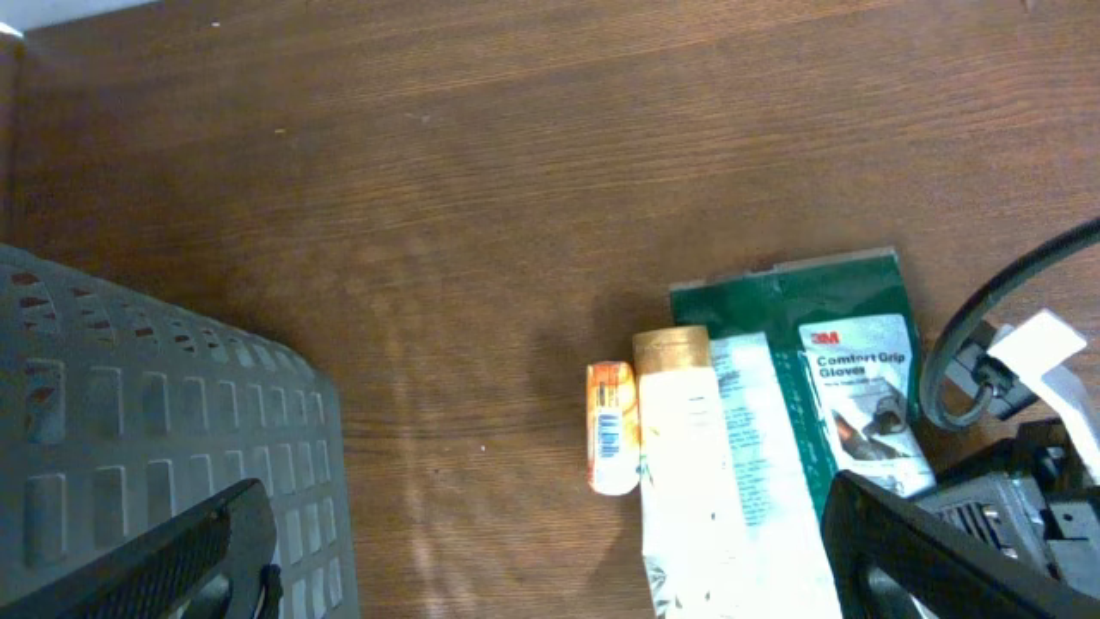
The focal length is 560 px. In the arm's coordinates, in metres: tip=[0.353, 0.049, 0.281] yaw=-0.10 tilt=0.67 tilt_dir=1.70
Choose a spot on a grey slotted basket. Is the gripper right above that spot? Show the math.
Grey slotted basket: at (162, 404)
Going straight down, the gripper lands at: (620, 446)
Error right in the picture ~ -0.178 m
Error up in the picture ~ 0.018 m
Picture right, in the arm's axes = (cos(yaw), sin(yaw)) = (cos(-0.10), sin(-0.10)) = (0.995, -0.100)
Picture up, in the arm's axes = (-sin(yaw), cos(yaw)) = (0.100, 0.995)
Move = error right * picture right + error up * picture up = -0.178 * (0.995, -0.100) + 0.018 * (0.100, 0.995) = (-0.175, 0.036) m
New position = tip + move = (0.353, 0.049) + (-0.175, 0.036) = (0.178, 0.085) m
Distance to move = sqrt((-0.175)**2 + 0.036**2) = 0.179 m
Lined up (within 0.02 m)? 0.179 >= 0.02, so no
